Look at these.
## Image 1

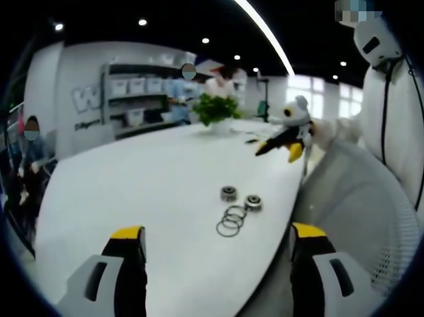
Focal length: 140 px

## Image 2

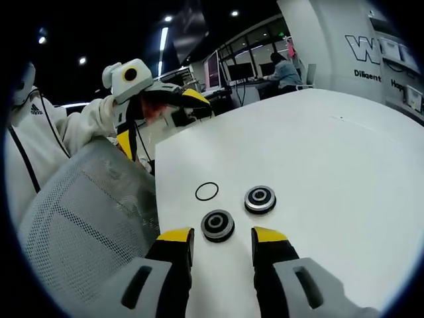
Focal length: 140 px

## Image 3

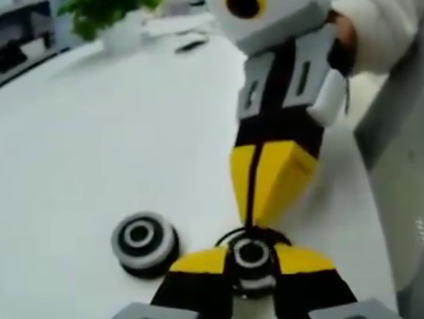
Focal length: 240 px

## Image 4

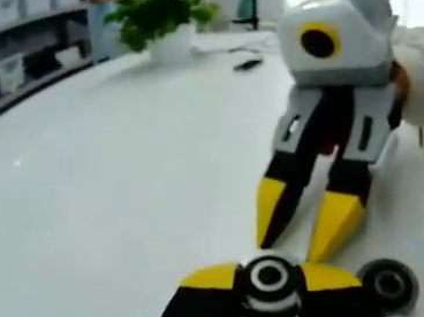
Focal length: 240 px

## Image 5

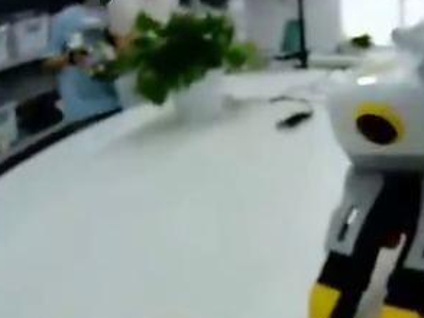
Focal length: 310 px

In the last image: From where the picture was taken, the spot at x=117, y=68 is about 717 mm away.
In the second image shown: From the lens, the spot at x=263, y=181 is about 220 mm away.
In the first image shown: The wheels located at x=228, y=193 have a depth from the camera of 321 mm.
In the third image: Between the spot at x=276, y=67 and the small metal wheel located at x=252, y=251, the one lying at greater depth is the spot at x=276, y=67.
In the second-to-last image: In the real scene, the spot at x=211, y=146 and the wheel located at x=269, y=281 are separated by 184 mm, point to point.
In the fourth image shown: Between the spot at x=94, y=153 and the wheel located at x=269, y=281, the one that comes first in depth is the wheel located at x=269, y=281.
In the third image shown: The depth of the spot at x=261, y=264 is 117 mm.
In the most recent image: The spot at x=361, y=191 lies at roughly 176 mm from the camera.
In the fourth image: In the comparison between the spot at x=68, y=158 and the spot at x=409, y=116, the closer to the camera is the spot at x=409, y=116.
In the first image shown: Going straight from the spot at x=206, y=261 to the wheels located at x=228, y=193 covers 172 mm.
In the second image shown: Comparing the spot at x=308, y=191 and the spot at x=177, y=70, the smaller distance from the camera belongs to the spot at x=308, y=191.
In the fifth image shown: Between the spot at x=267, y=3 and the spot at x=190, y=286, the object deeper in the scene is the spot at x=267, y=3.
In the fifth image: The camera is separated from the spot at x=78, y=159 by 720 mm.
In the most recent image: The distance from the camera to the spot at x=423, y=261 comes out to 120 mm.
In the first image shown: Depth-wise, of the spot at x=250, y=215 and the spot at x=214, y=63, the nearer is the spot at x=250, y=215.
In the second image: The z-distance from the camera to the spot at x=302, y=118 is 379 mm.
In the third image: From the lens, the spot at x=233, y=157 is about 152 mm away.
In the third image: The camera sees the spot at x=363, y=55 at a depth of 162 mm.
